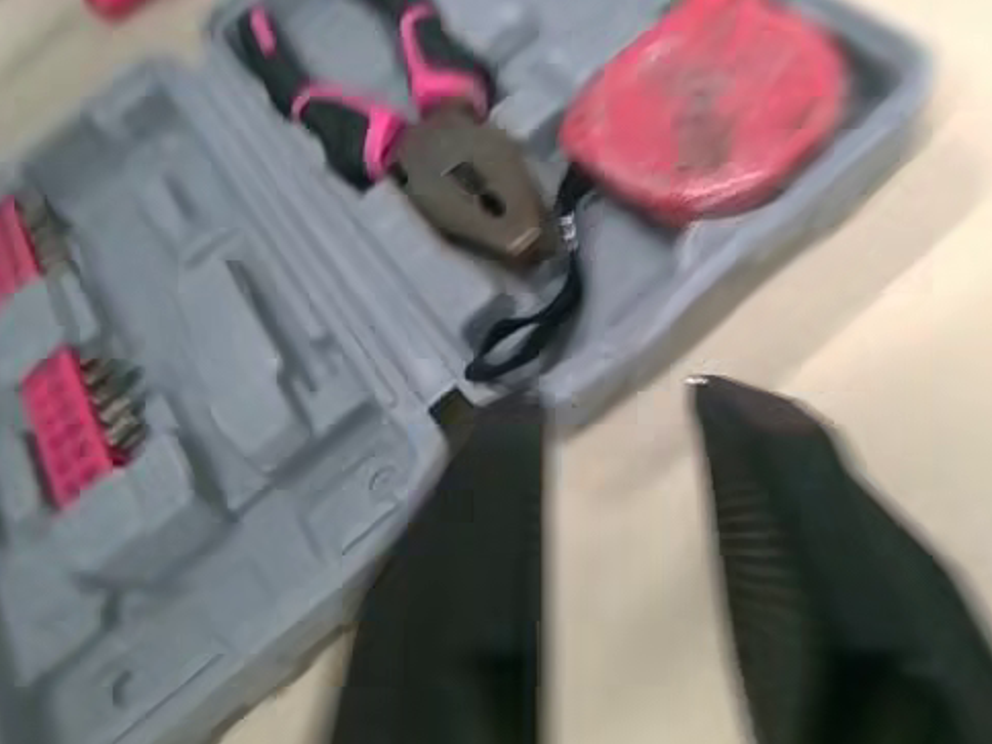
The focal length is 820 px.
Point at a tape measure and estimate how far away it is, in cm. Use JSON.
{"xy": [695, 126], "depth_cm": 18.9}
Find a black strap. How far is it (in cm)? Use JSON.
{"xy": [546, 324], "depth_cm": 18.6}
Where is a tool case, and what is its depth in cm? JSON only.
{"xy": [296, 320], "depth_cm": 21.3}
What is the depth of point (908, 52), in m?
0.185
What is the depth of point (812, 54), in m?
0.188
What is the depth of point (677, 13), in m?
0.207
